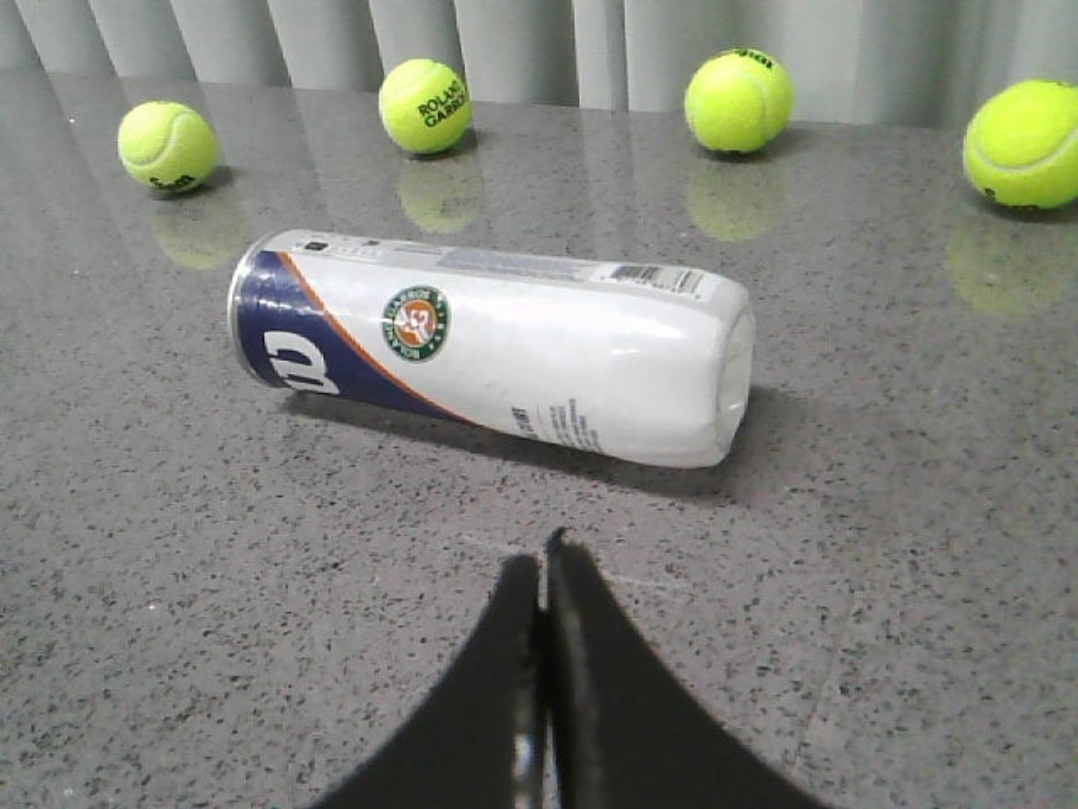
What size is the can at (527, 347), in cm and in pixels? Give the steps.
True span ≈ 21.0 cm
Endpoints: (228, 310), (750, 376)
Apparent span = √((750 − 228)² + (376 − 310)²) = 526 px
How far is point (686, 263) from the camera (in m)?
0.450
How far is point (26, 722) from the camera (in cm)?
25.9
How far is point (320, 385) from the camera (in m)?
0.343
